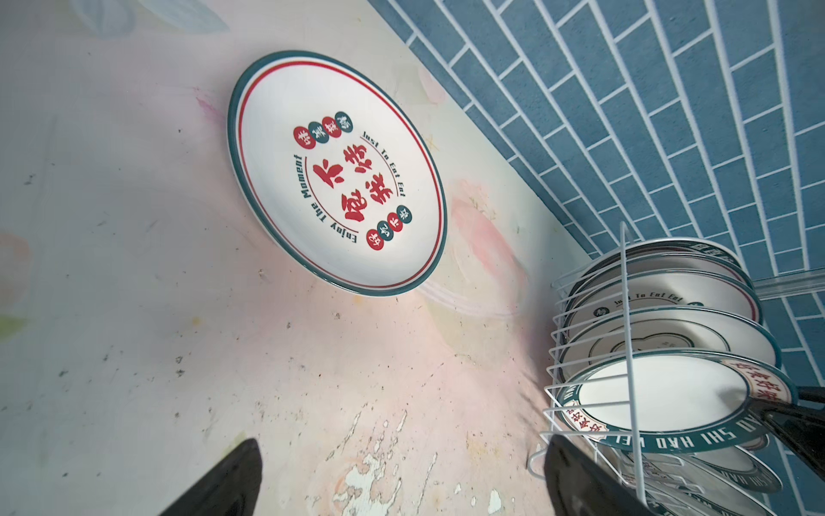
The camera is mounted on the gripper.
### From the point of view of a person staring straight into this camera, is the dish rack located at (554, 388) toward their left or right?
Left

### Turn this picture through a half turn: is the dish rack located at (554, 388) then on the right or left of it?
Left

